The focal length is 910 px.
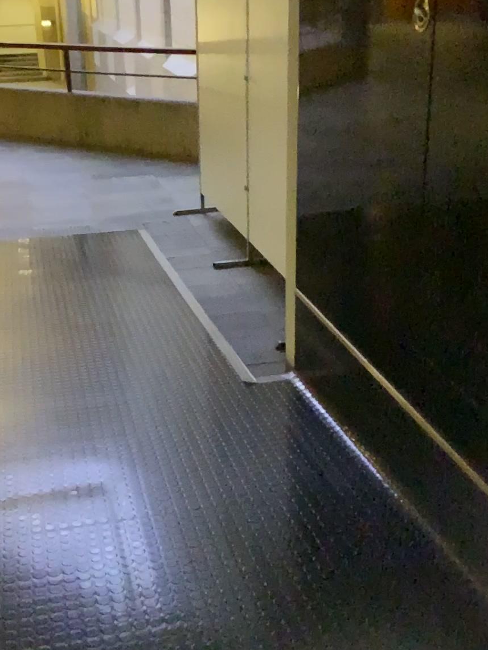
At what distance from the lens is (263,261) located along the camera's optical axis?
4.92 meters

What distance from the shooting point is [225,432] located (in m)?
2.90

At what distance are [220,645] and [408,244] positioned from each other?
1.04 metres

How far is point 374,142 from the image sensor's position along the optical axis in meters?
2.33

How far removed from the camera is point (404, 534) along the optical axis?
7.53 ft

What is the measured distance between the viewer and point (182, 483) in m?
2.58

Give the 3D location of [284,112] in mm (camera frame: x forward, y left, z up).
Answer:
(4400, -199, 1037)

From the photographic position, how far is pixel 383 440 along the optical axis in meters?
2.62

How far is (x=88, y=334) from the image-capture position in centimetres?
382

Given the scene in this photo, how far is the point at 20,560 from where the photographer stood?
2217 millimetres

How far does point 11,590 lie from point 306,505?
801mm

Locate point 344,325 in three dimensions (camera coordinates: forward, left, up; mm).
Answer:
(2832, -311, -1)

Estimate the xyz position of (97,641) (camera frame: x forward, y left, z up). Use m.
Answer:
(1.93, 0.31, -0.67)

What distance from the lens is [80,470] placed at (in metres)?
2.66
